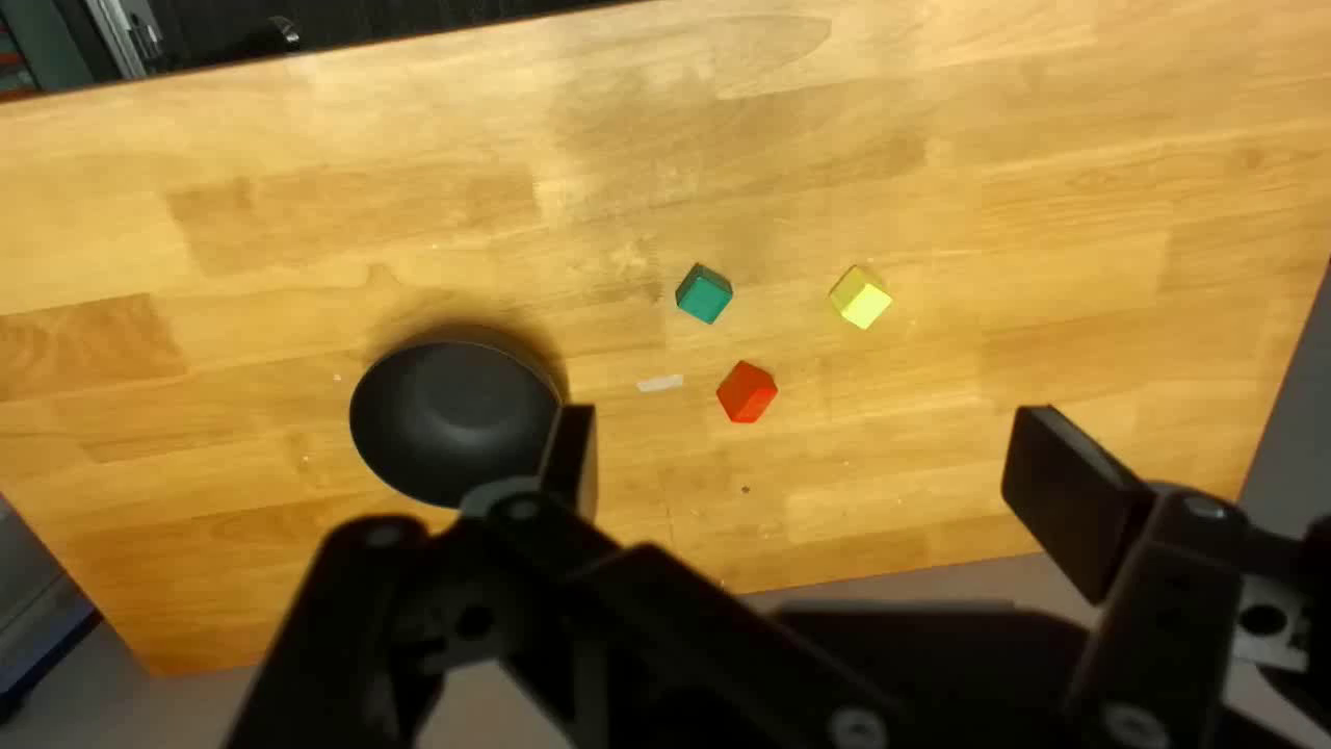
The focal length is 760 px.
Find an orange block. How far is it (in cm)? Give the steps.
Pixel: (746, 391)
Edge pixels: (727, 415), (763, 371)
Size in pixels = sqrt((763 - 727)^2 + (415 - 371)^2) = 57 px
True size: about 5.0 cm
Depth = focal length * true size / size in pixels = 760 * 5.0 / 57 = 66.7 cm
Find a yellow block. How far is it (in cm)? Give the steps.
Pixel: (861, 300)
Edge pixels: (840, 278), (879, 316)
Size in pixels = sqrt((879 - 840)^2 + (316 - 278)^2) = 54 px
True size: about 4.4 cm
Depth = focal length * true size / size in pixels = 760 * 4.4 / 54 = 61.9 cm
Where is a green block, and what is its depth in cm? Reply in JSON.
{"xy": [704, 292], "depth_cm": 60.7}
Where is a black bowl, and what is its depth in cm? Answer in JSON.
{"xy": [454, 402], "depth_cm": 67.0}
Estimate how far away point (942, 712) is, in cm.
8.0
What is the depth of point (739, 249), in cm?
60.7
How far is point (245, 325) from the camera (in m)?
0.619
